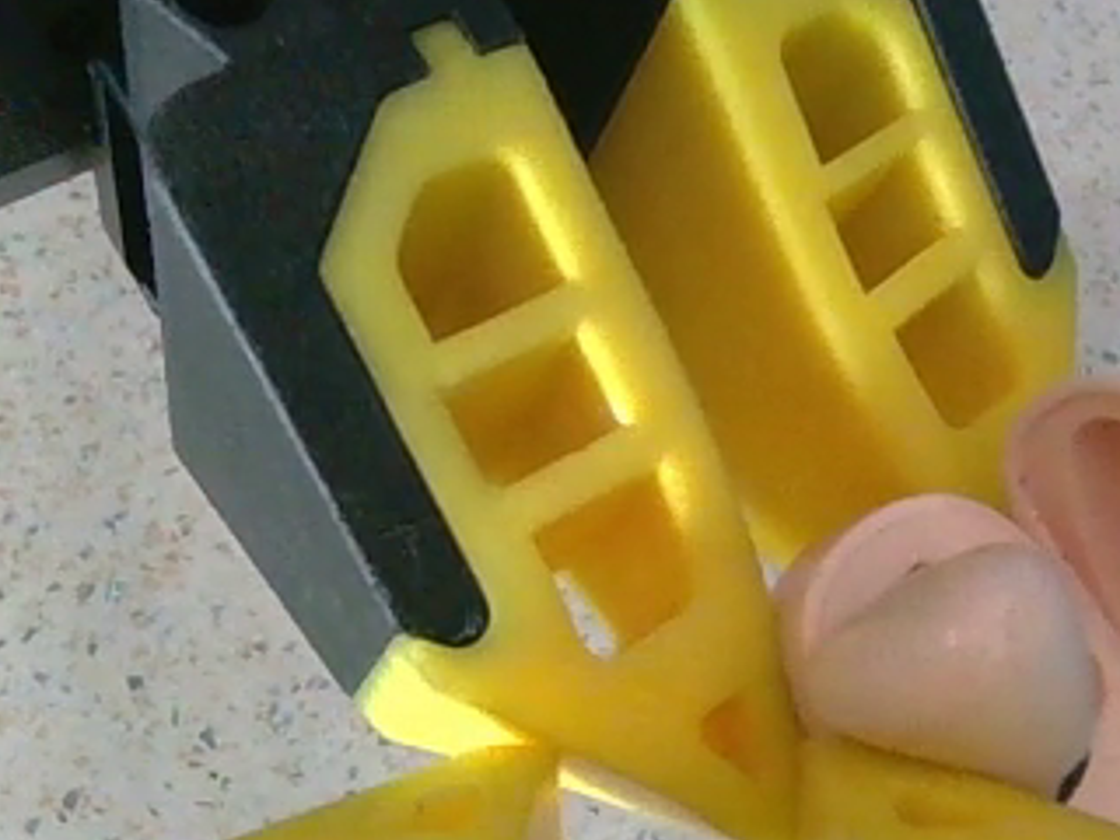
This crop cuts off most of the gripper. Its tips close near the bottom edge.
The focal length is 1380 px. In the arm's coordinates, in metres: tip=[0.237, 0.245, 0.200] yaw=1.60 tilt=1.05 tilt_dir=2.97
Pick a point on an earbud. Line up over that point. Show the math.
Earbud: at (943, 652)
Going straight down, the gripper lands at: (680, 806)
Offset right in the picture ≈ 0.011 m
Offset up in the picture ≈ 0.006 m
Picture right, in the arm's axes = (cos(yaw), sin(yaw)) = (cos(1.60), sin(1.60)) = (-0.029, 1.000)
Picture up, in the arm's axes = (-sin(yaw), cos(yaw)) = (-1.000, -0.029)
Move = offset right * picture right + offset up * picture up = 0.011 * (-0.029, 1.000) + 0.006 * (-1.000, -0.029) = (-0.006, 0.011) m
Goal = tip + move = (0.237, 0.245) + (-0.006, 0.011) = (0.231, 0.256) m
Distance to move = sqrt((-0.006)^2 + 0.011^2) = 0.013 m
Lined up before moving (within 0.02 m)? 0.013 < 0.02, so yes
